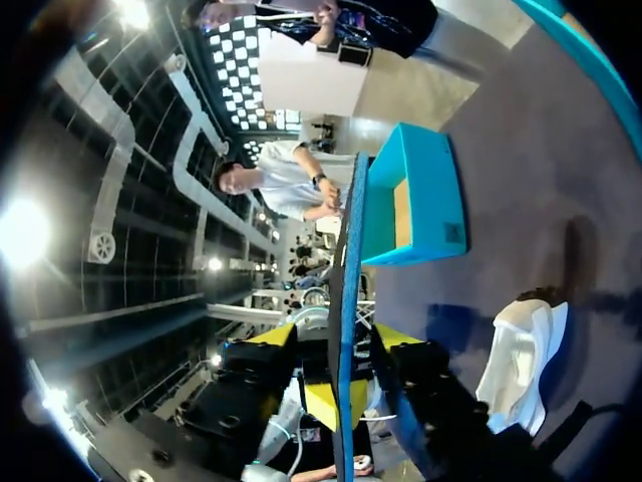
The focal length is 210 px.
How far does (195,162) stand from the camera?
465.4 cm

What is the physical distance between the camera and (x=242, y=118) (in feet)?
18.461

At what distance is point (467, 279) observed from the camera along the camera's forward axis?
1.219 feet

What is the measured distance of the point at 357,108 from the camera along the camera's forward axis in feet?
15.605

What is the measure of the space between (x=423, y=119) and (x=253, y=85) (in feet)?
17.336

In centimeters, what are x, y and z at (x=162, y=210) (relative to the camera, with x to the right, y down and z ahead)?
(-409.6, -86.2, 369.3)

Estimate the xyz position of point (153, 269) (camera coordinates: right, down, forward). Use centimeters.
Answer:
(-420.0, 52.6, 353.0)

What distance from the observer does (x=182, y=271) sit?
181.59 inches

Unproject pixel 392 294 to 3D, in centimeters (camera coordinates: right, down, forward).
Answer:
(21.3, 17.7, 75.1)

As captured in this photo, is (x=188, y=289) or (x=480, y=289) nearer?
(x=480, y=289)

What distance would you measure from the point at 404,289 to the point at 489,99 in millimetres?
597

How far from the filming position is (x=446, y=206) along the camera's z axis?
38.6cm

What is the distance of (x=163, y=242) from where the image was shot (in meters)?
3.849

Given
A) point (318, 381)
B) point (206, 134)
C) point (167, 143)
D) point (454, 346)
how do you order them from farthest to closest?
1. point (206, 134)
2. point (167, 143)
3. point (454, 346)
4. point (318, 381)

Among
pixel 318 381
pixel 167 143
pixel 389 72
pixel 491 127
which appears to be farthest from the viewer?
pixel 167 143

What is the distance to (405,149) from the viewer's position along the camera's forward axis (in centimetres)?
39.4

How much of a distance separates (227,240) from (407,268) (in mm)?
7099

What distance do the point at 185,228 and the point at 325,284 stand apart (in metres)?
4.181

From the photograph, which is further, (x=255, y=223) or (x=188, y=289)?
(x=255, y=223)

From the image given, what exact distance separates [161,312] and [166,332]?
0.518 metres

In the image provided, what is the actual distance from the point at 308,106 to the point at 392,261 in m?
6.025

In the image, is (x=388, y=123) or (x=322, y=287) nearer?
(x=388, y=123)

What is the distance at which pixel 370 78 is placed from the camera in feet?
11.813
